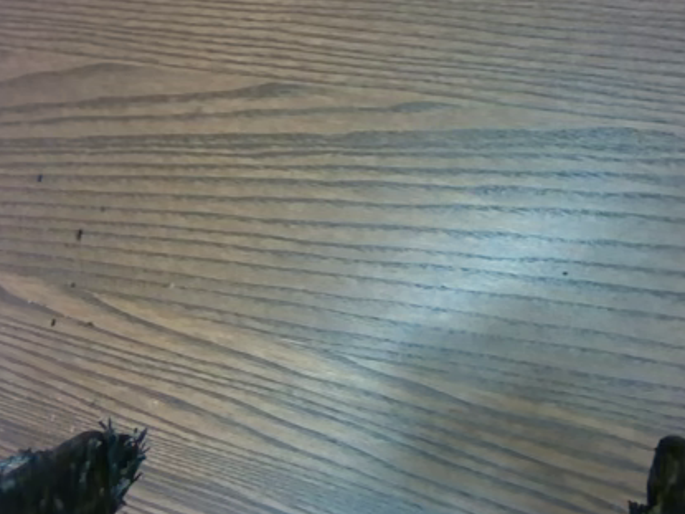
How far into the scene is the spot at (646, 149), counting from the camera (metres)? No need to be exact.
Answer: 0.21 metres
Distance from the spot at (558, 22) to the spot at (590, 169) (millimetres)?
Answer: 67 millimetres
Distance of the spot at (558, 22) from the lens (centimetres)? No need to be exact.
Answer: 23 centimetres
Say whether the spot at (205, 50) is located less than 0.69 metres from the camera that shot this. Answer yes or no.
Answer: Yes
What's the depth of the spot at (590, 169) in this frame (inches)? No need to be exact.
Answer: 8 inches
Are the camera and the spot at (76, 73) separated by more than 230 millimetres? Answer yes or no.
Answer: Yes
